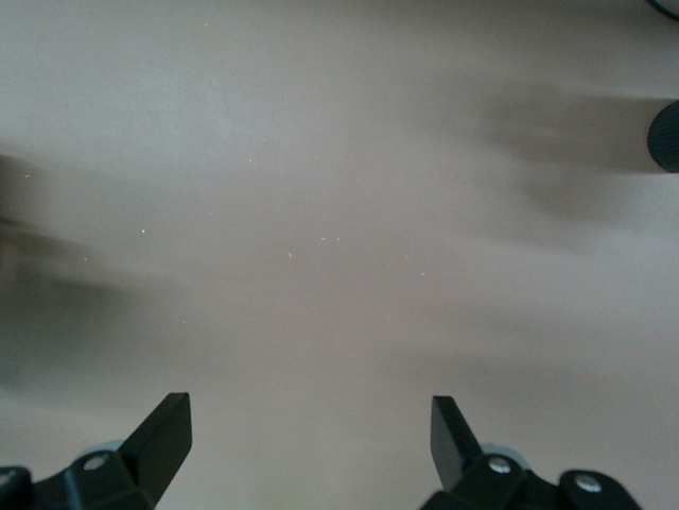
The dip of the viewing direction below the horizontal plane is 81 degrees.
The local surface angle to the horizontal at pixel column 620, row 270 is 0 degrees.
